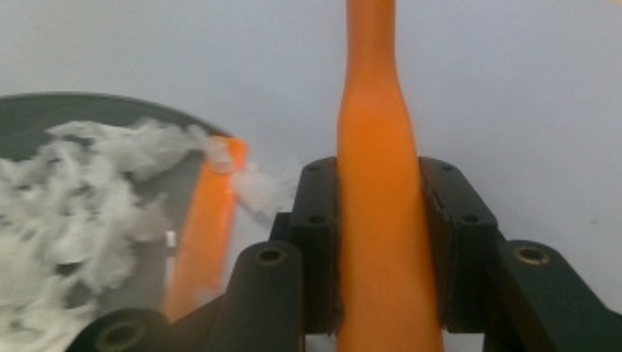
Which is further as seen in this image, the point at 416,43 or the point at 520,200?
the point at 416,43

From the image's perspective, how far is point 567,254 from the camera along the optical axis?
0.526 ft

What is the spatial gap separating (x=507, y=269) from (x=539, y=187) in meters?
0.136

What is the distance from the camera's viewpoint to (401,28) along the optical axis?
246 millimetres

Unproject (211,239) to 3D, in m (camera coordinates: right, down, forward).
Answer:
(-0.039, 0.025, 0.165)

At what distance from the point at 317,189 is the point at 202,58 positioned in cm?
16.8

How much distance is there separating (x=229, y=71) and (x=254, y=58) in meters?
0.016

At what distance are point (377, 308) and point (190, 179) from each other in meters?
0.129

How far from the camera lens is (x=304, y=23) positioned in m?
0.251

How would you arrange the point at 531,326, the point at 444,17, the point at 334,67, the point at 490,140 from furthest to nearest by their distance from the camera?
the point at 444,17 > the point at 334,67 > the point at 490,140 > the point at 531,326

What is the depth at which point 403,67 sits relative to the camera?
8.90 inches

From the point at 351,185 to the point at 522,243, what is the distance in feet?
0.146

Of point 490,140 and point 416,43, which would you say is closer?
point 490,140

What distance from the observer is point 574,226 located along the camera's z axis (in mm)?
167

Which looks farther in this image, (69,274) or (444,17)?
(444,17)

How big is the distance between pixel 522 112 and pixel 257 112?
139 mm

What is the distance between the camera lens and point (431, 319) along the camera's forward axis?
0.258 ft

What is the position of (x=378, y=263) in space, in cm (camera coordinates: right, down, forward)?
(1.5, 1.9, 8.6)

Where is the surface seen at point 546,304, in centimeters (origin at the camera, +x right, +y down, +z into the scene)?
(3.4, 1.9, 5.6)

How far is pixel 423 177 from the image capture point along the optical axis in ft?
0.350

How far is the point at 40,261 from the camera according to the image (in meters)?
0.162

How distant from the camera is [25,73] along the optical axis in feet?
0.759

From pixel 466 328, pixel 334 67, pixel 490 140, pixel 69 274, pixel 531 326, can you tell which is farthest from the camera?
pixel 334 67
